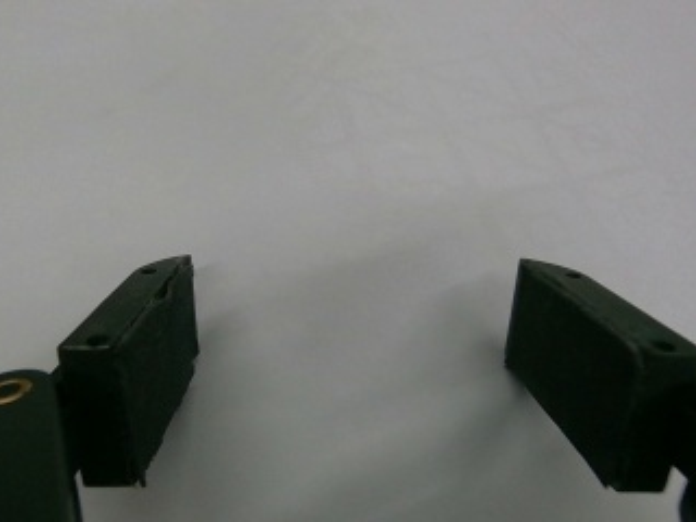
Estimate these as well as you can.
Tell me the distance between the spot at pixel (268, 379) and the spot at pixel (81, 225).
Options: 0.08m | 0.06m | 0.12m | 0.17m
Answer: 0.08m
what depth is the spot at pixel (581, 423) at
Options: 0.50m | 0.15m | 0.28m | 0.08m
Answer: 0.08m
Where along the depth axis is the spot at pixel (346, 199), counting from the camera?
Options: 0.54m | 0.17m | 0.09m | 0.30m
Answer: 0.17m
